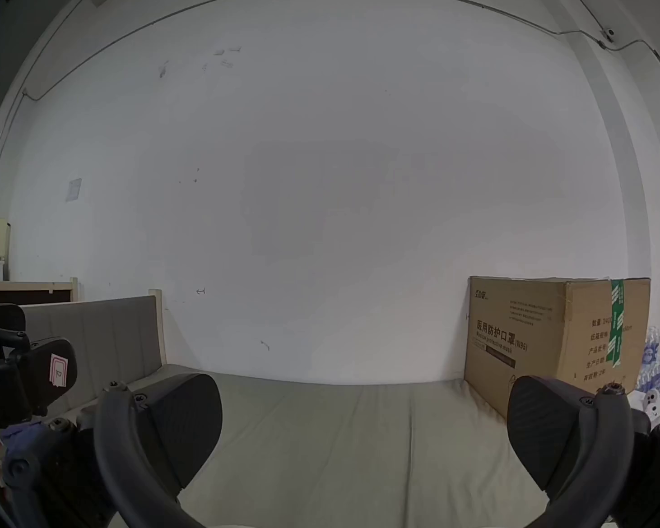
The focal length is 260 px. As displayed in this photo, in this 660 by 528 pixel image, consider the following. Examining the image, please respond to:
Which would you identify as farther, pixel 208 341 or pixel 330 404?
pixel 208 341

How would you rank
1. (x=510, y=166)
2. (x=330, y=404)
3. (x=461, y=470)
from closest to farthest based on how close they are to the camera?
(x=461, y=470) < (x=330, y=404) < (x=510, y=166)

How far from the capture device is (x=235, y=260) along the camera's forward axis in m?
1.13

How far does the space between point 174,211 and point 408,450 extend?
1.42 meters

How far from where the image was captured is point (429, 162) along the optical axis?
41.66 inches

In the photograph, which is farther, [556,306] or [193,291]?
[193,291]

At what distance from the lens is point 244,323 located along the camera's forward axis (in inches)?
44.04

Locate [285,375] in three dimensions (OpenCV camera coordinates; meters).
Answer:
(-0.213, 0.506, 1.096)

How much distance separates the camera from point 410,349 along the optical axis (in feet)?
3.45

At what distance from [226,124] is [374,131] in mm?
772

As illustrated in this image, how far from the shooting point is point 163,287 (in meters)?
1.16

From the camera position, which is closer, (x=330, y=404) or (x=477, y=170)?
(x=330, y=404)

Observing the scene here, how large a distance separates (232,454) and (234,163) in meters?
1.18

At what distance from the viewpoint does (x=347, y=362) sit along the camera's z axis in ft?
3.52

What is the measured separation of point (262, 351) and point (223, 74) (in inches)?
60.96

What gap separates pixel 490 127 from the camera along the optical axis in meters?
1.02

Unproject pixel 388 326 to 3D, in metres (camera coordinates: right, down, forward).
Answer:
(0.247, 0.269, 1.062)

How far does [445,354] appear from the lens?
3.402 ft

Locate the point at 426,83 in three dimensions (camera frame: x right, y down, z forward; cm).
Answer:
(48.2, -96.3, 106.4)

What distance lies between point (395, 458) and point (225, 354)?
885mm

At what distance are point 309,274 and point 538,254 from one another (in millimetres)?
1133

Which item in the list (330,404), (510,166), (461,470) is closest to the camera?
(461,470)

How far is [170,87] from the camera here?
121.6 centimetres
